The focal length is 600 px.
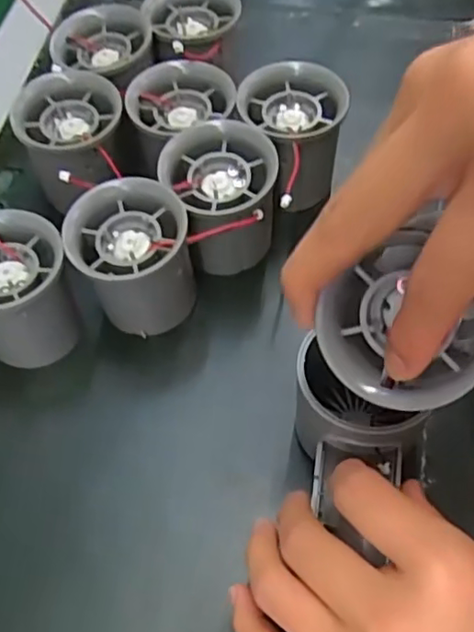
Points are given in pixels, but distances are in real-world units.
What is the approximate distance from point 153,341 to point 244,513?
103 millimetres

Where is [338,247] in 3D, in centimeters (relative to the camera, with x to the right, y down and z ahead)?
(2.9, -1.8, 17.8)

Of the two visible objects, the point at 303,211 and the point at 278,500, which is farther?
the point at 303,211

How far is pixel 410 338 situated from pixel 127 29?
0.933ft

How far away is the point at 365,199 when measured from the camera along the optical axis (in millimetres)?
169

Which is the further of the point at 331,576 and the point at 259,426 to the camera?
the point at 259,426

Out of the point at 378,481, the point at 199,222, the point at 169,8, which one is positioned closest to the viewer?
the point at 378,481

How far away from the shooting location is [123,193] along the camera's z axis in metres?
0.302

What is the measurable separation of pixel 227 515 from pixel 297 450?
44 millimetres

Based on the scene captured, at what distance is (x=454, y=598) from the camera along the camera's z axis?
15.0 centimetres

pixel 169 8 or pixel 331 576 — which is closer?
pixel 331 576

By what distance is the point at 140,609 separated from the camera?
9.11 inches

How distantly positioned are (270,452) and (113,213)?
0.135 metres

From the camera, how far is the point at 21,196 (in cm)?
37.6

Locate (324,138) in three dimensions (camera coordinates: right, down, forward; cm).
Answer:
(4.4, -8.6, 32.5)

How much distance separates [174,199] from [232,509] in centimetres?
14.5

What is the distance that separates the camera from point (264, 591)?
7.19 inches

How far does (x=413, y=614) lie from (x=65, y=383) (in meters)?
0.204

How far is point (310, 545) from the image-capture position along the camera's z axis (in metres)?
0.186

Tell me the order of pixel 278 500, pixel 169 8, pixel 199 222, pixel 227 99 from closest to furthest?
1. pixel 278 500
2. pixel 199 222
3. pixel 227 99
4. pixel 169 8

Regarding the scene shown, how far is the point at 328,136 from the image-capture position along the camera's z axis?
326 millimetres

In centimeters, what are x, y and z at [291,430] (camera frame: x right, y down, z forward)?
(2.6, 5.4, 27.7)

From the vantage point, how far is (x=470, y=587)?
15.2cm
